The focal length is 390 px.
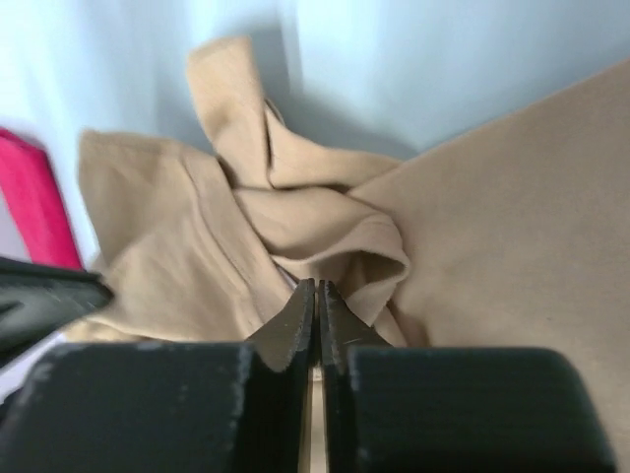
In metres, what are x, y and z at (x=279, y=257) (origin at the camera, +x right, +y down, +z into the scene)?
(-0.019, 0.009, 0.182)

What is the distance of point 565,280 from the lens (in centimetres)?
12.9

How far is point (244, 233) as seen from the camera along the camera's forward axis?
19.4 cm

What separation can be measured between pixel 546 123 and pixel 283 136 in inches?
3.98

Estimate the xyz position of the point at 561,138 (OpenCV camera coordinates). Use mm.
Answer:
(73, -30, 115)

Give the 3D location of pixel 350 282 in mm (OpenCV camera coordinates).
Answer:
(14, 19, 167)

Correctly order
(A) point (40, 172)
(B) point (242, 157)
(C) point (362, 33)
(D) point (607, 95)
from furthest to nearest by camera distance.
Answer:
1. (A) point (40, 172)
2. (B) point (242, 157)
3. (C) point (362, 33)
4. (D) point (607, 95)

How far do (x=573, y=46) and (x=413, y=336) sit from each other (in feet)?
0.383

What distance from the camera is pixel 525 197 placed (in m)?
0.129

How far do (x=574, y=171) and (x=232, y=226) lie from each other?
147mm

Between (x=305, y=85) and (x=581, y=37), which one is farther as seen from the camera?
(x=305, y=85)

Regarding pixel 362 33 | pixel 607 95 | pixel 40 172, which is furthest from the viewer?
pixel 40 172

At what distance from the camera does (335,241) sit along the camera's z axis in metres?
0.169

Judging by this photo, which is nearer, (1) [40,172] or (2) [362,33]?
(2) [362,33]

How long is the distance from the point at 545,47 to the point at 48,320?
0.791ft

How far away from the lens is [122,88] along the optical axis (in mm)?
276

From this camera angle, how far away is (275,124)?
17.1 centimetres

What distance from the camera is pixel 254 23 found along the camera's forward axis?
17.5 cm

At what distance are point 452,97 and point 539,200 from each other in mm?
46

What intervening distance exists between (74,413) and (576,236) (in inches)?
5.49

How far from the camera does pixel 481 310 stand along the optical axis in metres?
0.148

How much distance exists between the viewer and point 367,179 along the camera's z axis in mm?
163

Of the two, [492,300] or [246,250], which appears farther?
[246,250]
